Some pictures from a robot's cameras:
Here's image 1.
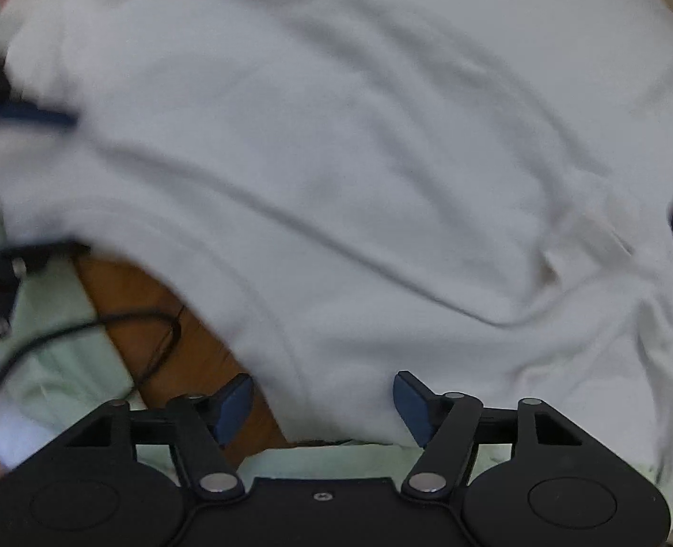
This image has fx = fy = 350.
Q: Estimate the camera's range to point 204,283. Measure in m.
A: 0.131 meters
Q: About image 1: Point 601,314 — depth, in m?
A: 0.144 meters
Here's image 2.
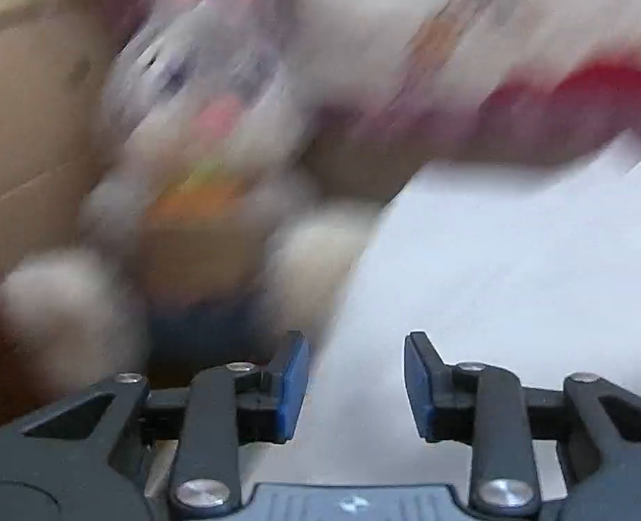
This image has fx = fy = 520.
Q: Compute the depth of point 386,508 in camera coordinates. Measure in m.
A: 0.066 meters
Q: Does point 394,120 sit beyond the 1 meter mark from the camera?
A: no
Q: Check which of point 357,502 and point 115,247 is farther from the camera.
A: point 115,247
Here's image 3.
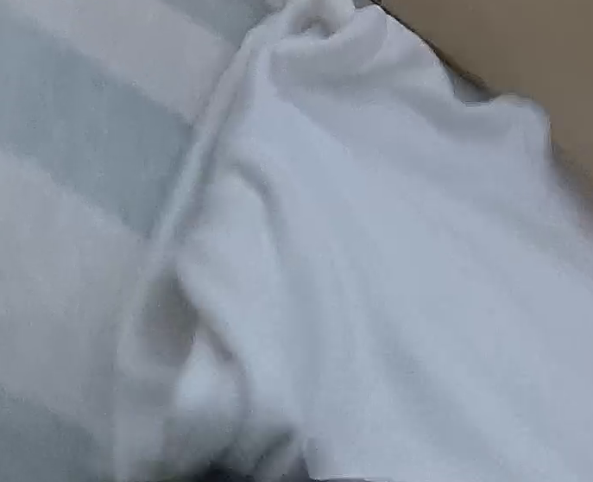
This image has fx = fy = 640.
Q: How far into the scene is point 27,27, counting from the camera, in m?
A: 0.202 meters
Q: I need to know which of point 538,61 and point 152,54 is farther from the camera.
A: point 538,61
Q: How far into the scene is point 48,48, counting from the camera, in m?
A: 0.202 meters
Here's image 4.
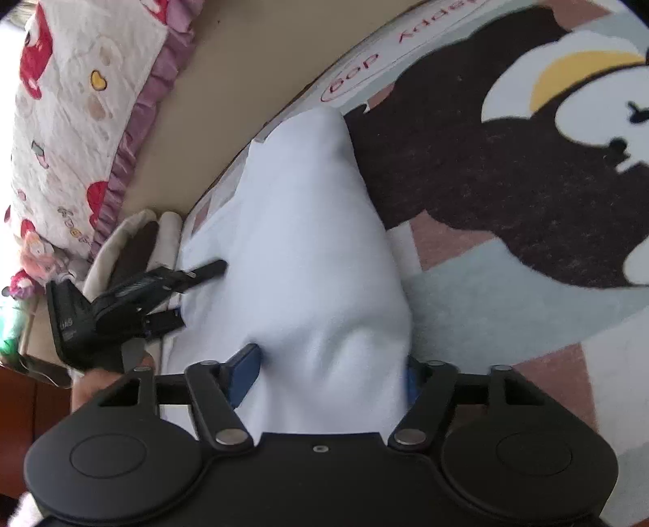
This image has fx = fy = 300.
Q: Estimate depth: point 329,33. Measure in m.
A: 0.315 meters
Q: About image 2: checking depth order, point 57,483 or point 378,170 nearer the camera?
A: point 57,483
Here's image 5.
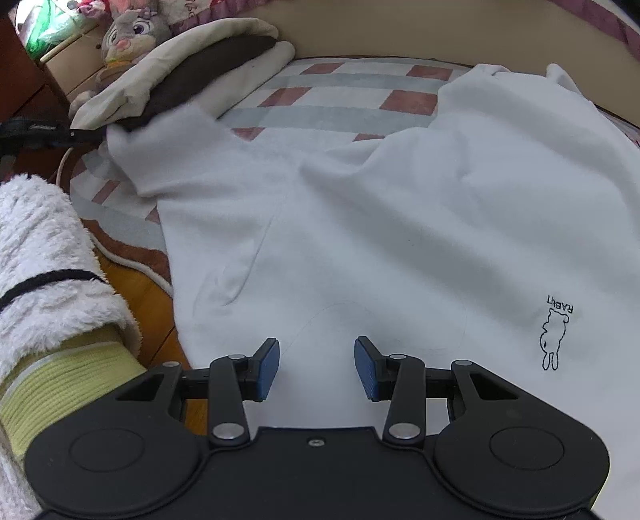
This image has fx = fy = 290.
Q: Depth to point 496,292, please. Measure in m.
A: 0.145 meters
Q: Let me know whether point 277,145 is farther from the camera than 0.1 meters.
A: yes
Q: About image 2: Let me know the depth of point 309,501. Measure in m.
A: 0.069 meters
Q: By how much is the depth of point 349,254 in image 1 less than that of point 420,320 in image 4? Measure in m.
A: 0.022 meters
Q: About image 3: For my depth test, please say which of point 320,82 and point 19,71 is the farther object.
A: point 320,82
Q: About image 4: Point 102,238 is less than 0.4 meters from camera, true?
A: no
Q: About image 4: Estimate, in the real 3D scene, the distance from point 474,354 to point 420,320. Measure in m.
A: 0.037 meters
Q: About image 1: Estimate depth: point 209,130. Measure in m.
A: 0.129 meters
